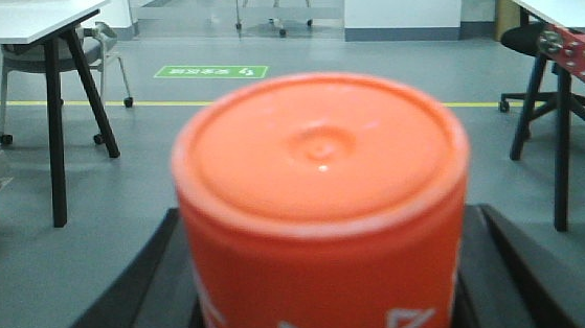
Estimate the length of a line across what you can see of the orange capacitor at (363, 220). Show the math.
Real size ≈ 4.1 cm
Edge pixels: (182, 220), (463, 220)
Size in the image = 463 − 182 = 281 px
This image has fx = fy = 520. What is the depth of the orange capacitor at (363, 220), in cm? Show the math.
Depth = focal length × real size ÷ size in the image = 520 × 4.1 ÷ 281 = 7.6 cm
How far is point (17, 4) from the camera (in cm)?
222.9
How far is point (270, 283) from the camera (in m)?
0.071
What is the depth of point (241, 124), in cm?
8.7
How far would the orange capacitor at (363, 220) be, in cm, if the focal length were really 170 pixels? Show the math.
Depth = focal length × real size ÷ size in the image = 170 × 4.1 ÷ 281 = 2.5 cm
